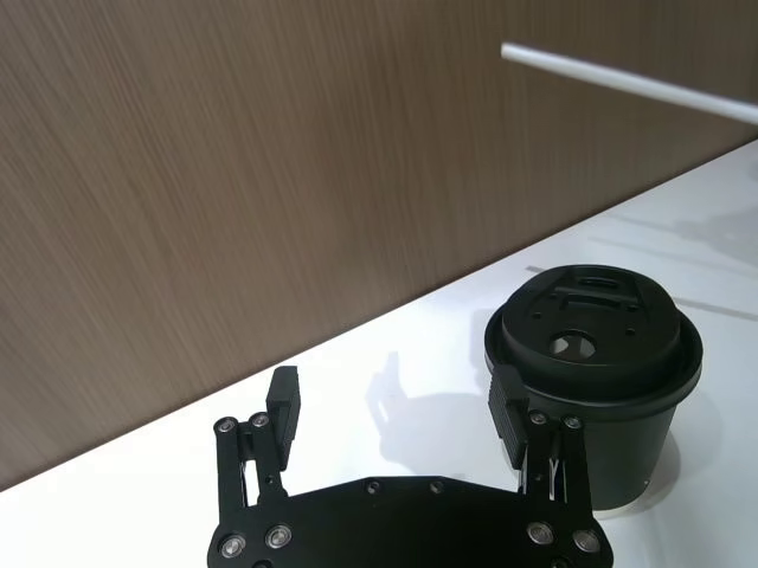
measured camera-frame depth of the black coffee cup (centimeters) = 18.3
